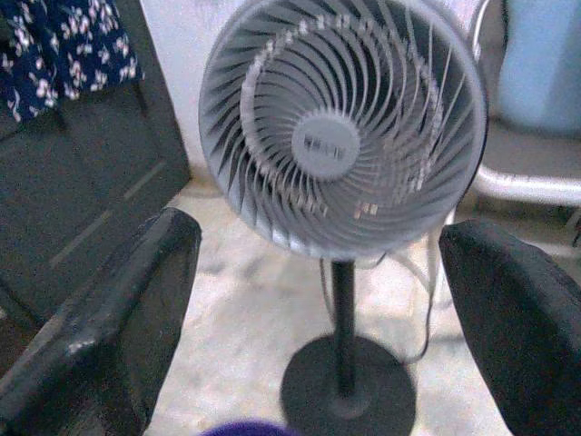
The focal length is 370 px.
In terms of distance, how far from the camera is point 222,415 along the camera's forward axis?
816 millimetres

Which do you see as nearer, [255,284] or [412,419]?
[412,419]

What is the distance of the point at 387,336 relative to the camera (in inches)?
35.89

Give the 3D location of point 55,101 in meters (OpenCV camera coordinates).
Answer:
(-0.566, -0.274, 0.897)

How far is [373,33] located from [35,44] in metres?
0.895

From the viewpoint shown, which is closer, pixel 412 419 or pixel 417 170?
pixel 417 170

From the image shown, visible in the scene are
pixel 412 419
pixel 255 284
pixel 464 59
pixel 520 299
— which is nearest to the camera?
pixel 520 299

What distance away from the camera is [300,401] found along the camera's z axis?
79.9 centimetres

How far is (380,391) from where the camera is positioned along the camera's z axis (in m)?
0.789

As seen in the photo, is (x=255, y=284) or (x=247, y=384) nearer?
(x=247, y=384)

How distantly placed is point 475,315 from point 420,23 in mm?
257

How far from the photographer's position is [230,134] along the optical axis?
36.0 cm

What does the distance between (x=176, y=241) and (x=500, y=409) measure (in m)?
0.077

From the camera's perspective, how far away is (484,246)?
0.082 metres

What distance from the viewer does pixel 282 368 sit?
2.884ft

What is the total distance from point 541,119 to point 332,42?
0.795 metres

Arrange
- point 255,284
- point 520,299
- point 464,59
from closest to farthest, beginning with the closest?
point 520,299, point 464,59, point 255,284

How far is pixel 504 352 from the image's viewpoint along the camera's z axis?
7.5 cm

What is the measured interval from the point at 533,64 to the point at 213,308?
984 millimetres

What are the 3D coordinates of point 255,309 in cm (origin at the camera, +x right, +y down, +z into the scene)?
(-9.3, 26.1, 101.7)

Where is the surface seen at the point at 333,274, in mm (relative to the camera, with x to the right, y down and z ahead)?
(70, 96, 586)

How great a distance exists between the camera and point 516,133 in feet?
2.891

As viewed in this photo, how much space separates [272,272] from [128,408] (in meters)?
1.058
